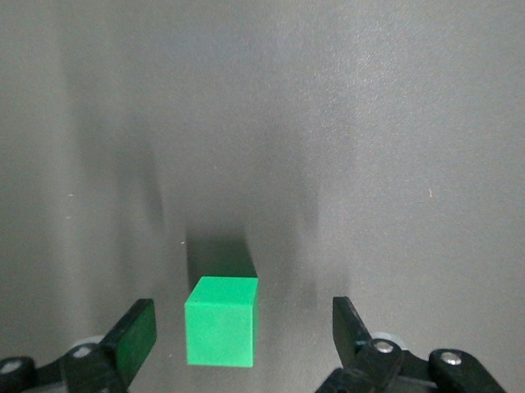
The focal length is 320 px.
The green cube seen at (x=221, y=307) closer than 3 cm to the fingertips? Yes.
